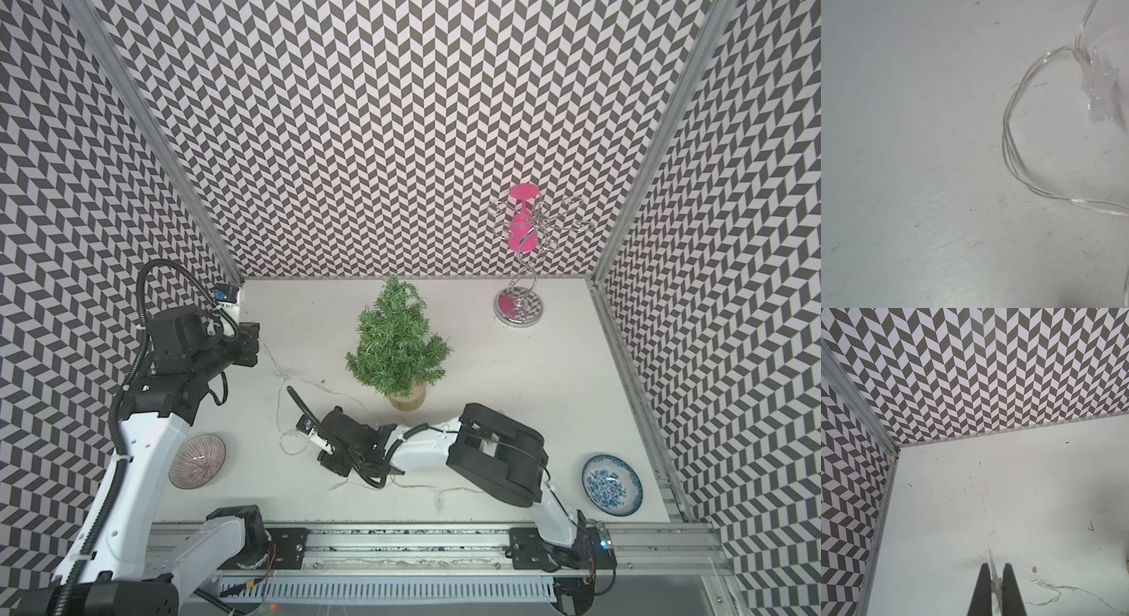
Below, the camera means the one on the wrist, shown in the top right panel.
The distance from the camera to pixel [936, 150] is 14.2 cm.
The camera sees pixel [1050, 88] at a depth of 13.7 cm.
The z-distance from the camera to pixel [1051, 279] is 10.9 cm.
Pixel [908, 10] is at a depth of 17.3 cm.
